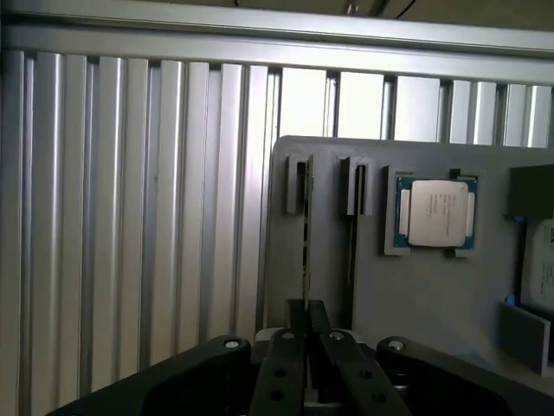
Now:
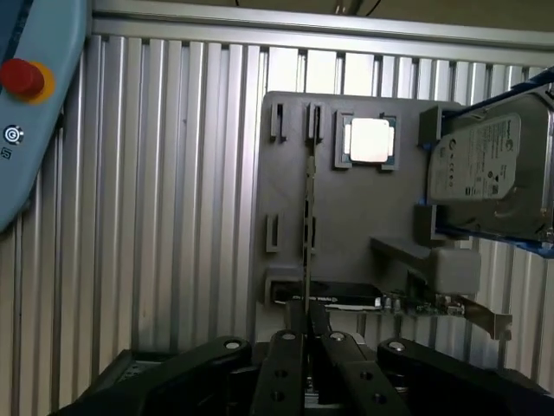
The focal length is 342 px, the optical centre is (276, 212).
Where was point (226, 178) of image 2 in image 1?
[218, 267]
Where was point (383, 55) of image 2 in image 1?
[454, 79]
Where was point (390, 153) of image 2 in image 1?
[469, 233]
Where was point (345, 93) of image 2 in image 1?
[398, 135]
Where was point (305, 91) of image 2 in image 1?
[337, 133]
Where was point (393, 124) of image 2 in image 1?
[473, 188]
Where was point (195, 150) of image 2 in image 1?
[170, 225]
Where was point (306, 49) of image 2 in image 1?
[339, 71]
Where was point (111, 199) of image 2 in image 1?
[43, 300]
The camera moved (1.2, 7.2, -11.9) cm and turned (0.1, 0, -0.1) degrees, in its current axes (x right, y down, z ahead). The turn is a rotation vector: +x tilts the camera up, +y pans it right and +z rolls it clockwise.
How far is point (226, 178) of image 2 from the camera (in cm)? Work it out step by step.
Same point in image 1: (218, 267)
Lens distortion: small
Corrected for the turn = (218, 267) rotated by (-0.1, 0, 0.1) degrees = (218, 268)
Parallax in y = 268 - 178 = 90 px
Pixels from centre = 268 - 212 = 56 px
Depth = (focal length * move down - pixels from centre * move ahead) / parallax = (342 * 7.2 - 56 * (-11.9)) / 90 = (2462.4 - (-666.4)) / 90 = 3128.8 / 90 = 34.8 cm
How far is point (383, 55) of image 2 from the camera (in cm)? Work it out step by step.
Same point in image 1: (454, 79)
Lens distortion: small
Corrected for the turn = (454, 79) rotated by (-0.1, 0, 0.1) degrees = (454, 80)
Parallax in x = 454 - 383 = 71 px
Pixels from centre = 454 - 276 = 178 px
Depth = (focal length * move right - pixels from centre * move ahead) / parallax = (342 * 1.2 - 178 * (-11.9)) / 71 = (410.4 - (-2118.2)) / 71 = 2528.6 / 71 = 35.6 cm
